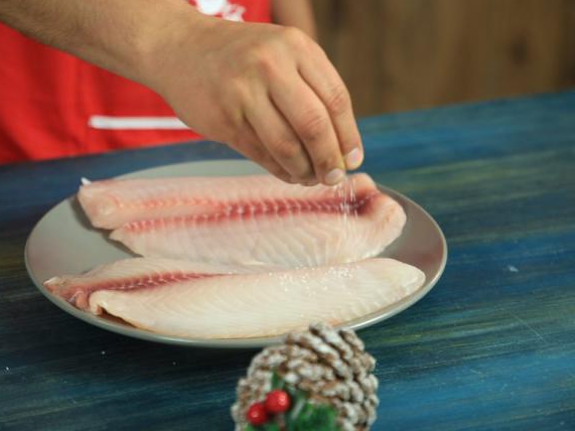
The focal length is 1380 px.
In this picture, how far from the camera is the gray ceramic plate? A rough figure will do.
about 94 centimeters
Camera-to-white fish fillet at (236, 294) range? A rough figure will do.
about 84 centimeters
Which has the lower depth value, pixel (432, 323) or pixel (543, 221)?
pixel (432, 323)
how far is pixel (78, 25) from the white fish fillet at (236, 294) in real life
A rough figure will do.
about 22 centimeters
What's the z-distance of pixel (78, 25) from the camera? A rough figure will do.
about 93 centimeters
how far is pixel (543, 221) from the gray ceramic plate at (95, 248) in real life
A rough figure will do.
about 32 centimeters
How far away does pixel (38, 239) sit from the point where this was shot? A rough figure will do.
about 92 centimeters
